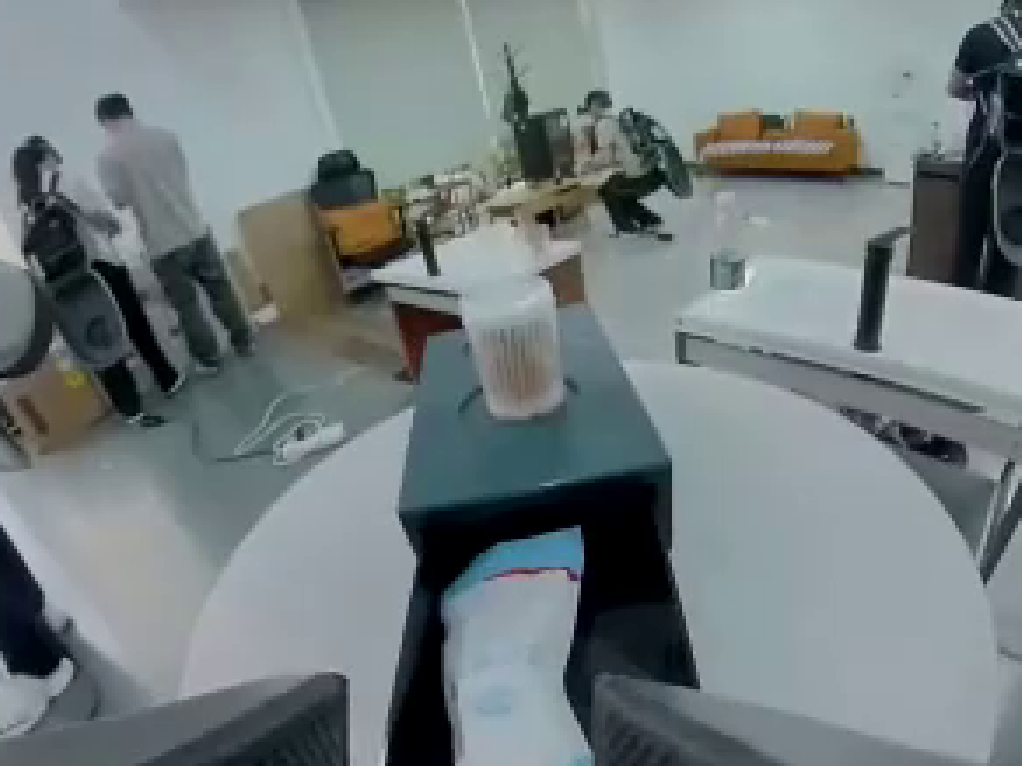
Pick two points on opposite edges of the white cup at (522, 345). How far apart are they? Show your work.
True span: about 5.3 cm
Edges: (474, 358), (559, 336)
Apparent span = sqrt((559 - 474)^2 + (358 - 336)^2) = 88 px
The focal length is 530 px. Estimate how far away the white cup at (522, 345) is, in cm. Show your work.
Distance = focal length * true span / apparent span = 530 * 5.3 / 88 = 31.9 cm
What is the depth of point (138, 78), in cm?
310.6
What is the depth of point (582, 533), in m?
0.292
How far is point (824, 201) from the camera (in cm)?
439.6
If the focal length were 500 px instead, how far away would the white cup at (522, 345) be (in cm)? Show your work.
Distance = focal length * true span / apparent span = 500 * 5.3 / 88 = 30.1 cm
